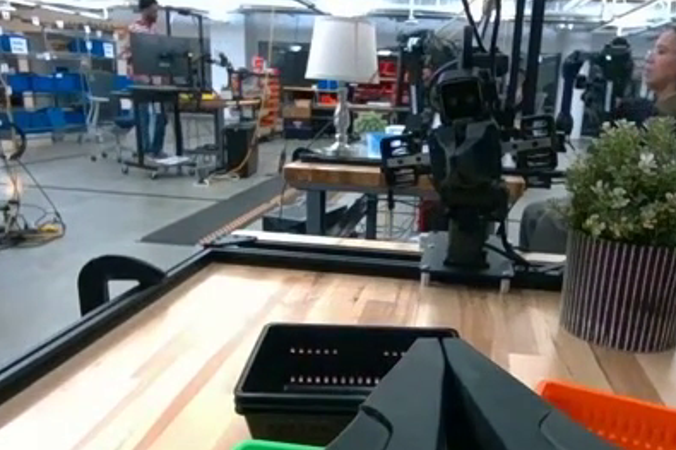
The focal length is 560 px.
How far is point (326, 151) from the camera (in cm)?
207.5
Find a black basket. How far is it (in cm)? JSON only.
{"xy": [319, 365], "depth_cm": 45.0}
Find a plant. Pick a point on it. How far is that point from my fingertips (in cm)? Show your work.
Where the fingertips would meet: pixel (448, 367), depth ~ 11.0 cm
Plant: pixel (646, 182), depth ~ 53.5 cm
Forward = object depth - fingertip depth = 53.5 - 11.0 = 42.5 cm
Right of the fingertips ~ 23.1 cm
Down from the fingertips ~ -10.4 cm
Total distance = sqrt(forward**2 + right**2 + down**2) = sqrt(42.5**2 + 23.1**2 + (-10.4)**2) = 49.5 cm
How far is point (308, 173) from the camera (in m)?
1.808
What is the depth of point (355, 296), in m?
0.699
